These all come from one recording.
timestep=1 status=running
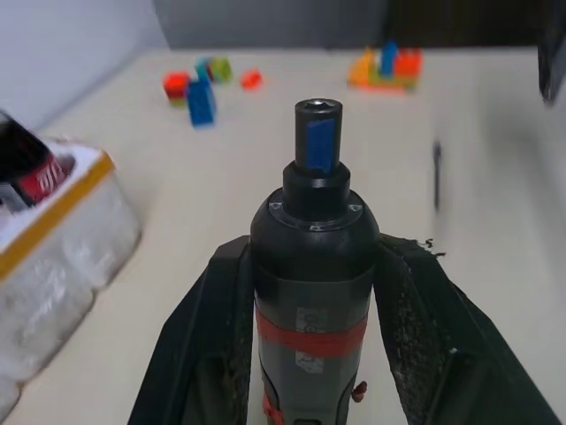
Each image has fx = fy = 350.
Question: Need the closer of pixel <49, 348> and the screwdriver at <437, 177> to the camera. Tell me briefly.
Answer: Pixel <49, 348> is closer.

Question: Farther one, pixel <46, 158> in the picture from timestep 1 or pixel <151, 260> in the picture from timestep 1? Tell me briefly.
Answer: Pixel <151, 260> in the picture from timestep 1 sits farther back.

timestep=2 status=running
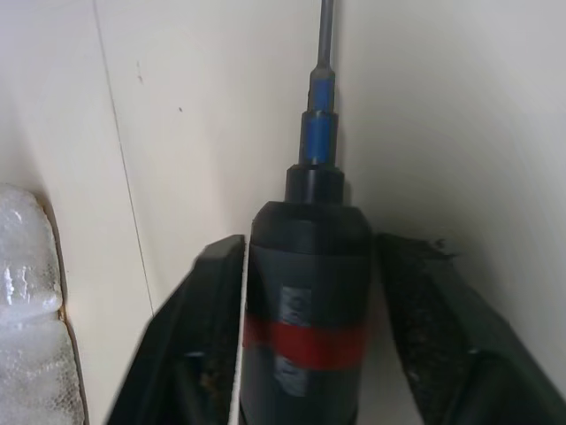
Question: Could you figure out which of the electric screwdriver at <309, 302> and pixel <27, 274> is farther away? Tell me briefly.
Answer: Pixel <27, 274>, it's more distant.

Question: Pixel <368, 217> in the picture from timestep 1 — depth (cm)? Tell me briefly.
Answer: Maybe 8.5 cm.

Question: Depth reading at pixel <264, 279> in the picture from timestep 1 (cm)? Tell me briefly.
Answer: It's 8.7 cm away.

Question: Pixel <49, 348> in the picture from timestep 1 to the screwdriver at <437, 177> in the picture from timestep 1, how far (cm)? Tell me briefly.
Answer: The distance is about 35.7 cm.

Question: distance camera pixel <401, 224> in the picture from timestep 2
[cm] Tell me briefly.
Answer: Close to 8.9 cm.

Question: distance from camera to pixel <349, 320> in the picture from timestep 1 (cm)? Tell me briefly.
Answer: 8.9 cm.

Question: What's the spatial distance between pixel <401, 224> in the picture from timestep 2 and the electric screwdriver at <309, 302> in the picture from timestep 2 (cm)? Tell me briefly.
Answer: It comes to 3.1 cm.

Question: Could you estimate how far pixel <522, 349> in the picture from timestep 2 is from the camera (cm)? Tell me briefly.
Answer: Close to 6.2 cm.

